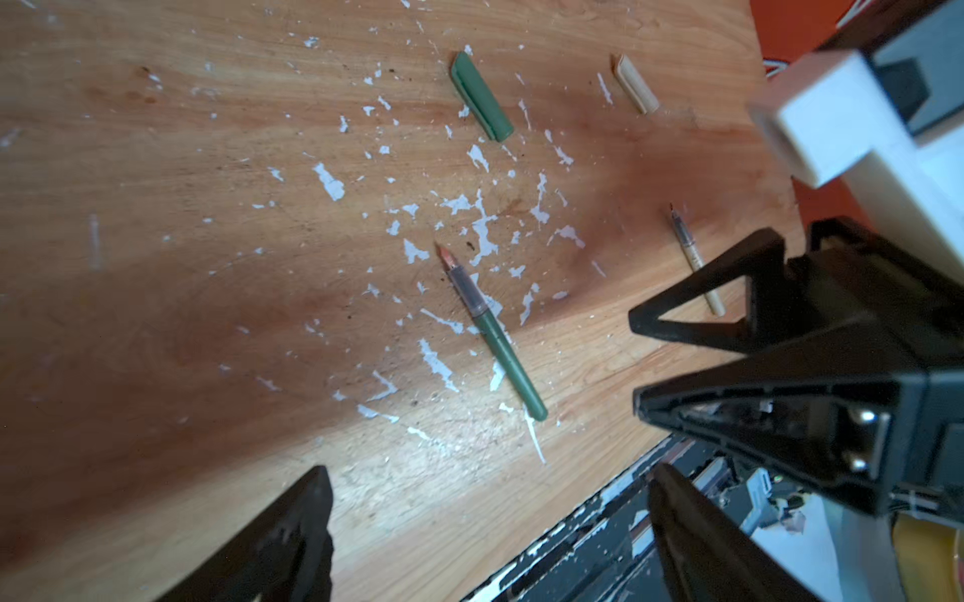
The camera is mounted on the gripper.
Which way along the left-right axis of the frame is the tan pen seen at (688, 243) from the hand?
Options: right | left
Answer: right
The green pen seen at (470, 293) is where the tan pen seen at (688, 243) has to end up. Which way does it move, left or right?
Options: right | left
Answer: left
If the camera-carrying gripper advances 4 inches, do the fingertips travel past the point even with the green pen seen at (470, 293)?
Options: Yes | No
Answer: No
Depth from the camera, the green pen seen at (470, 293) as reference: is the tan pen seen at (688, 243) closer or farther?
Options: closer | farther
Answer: farther
